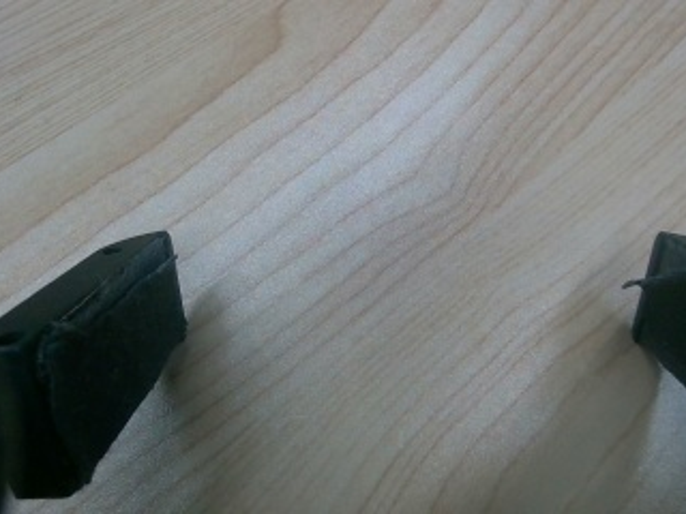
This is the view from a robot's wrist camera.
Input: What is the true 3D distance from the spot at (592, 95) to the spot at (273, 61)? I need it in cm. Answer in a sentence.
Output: Measured in 3D, the distance from the spot at (592, 95) to the spot at (273, 61) is 8.5 centimetres.
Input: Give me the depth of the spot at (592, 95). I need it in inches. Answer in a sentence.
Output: The spot at (592, 95) is at a depth of 4.6 inches.
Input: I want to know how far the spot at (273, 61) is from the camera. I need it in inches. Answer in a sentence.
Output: The spot at (273, 61) appears at a camera distance of 4.9 inches.
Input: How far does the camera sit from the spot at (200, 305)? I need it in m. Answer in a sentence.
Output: Along the camera's viewing axis, the spot at (200, 305) is 0.100 metres out.
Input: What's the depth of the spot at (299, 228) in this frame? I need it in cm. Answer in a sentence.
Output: The spot at (299, 228) has a depth from the camera of 10.6 centimetres.
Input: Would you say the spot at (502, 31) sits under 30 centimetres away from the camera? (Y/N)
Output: Y
